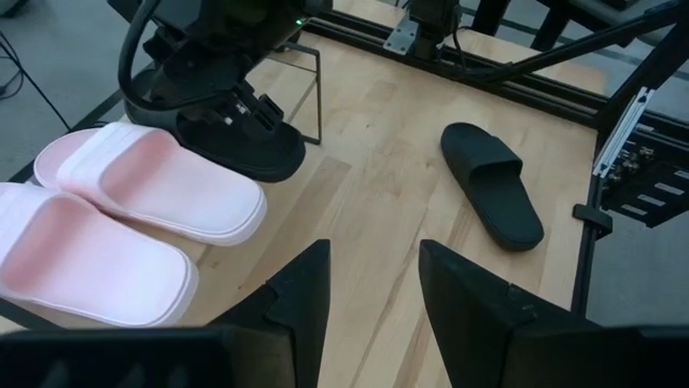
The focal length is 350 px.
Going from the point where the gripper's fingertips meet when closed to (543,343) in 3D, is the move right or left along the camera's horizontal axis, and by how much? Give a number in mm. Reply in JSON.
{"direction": "right", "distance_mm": 19}

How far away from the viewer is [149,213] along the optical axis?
333 mm

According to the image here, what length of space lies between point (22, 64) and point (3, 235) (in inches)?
94.85

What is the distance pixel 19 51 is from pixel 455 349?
9.367 ft

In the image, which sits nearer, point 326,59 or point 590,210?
point 590,210

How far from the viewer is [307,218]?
1.768 feet

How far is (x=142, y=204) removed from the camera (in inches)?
13.34

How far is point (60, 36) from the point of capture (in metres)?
2.087

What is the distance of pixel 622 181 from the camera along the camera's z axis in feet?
2.323

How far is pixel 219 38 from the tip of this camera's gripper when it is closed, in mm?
264

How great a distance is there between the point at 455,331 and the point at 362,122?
1.920 feet

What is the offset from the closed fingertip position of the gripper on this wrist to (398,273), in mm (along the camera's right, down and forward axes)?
(64, 90, 390)

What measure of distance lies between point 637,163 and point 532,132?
23.1 cm

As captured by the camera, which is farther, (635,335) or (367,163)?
(367,163)

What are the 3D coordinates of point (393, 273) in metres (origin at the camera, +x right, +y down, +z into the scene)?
(0.066, 0.109, 0.499)

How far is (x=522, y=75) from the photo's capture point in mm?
689

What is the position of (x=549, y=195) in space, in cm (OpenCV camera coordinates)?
(33.6, -0.3, 57.5)

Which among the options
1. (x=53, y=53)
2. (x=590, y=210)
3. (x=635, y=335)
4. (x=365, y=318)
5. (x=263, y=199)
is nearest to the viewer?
(x=635, y=335)

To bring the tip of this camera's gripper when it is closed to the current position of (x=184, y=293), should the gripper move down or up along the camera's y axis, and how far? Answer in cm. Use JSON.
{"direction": "down", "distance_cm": 6.4}

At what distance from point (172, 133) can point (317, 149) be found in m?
0.277

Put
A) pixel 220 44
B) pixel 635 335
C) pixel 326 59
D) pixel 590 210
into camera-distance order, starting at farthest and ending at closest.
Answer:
pixel 326 59 > pixel 590 210 > pixel 220 44 > pixel 635 335

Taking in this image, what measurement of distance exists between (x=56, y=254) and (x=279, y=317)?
34.8cm

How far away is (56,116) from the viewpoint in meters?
1.755

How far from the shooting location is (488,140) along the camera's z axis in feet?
1.831

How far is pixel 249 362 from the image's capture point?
1.55 inches

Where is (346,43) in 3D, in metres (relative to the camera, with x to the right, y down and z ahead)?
(-0.003, -0.332, 0.752)
